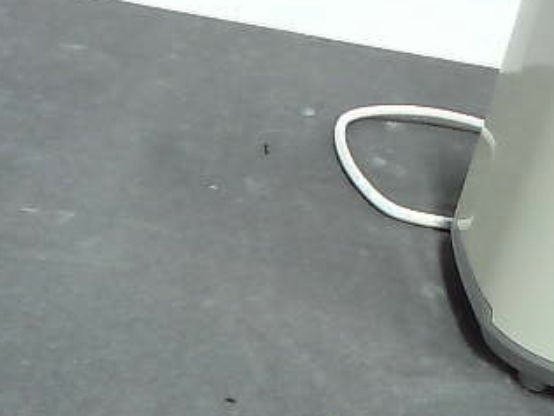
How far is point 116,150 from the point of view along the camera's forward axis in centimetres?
49.4

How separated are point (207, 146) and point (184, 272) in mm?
149

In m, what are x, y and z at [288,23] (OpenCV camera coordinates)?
(0.011, -0.173, 0.776)

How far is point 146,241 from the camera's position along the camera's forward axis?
0.41 meters

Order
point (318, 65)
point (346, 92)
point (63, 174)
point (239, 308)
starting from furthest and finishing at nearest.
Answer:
1. point (318, 65)
2. point (346, 92)
3. point (63, 174)
4. point (239, 308)

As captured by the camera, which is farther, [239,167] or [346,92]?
[346,92]

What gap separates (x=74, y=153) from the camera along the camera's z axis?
0.48m

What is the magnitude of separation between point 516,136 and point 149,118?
27.7 centimetres

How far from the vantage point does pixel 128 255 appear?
394 millimetres

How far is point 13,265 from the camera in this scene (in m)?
0.37

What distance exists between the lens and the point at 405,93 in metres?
0.67

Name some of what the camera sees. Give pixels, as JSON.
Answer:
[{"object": "white power cord", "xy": [367, 193]}]

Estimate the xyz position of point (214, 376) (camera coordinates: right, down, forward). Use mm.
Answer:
(-26, 69, 324)

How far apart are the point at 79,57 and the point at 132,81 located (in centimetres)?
5.6

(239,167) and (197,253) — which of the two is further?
(239,167)

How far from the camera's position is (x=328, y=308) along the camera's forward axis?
37.7 centimetres

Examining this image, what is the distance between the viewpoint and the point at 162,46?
0.67m

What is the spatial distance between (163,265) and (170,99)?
0.22 metres
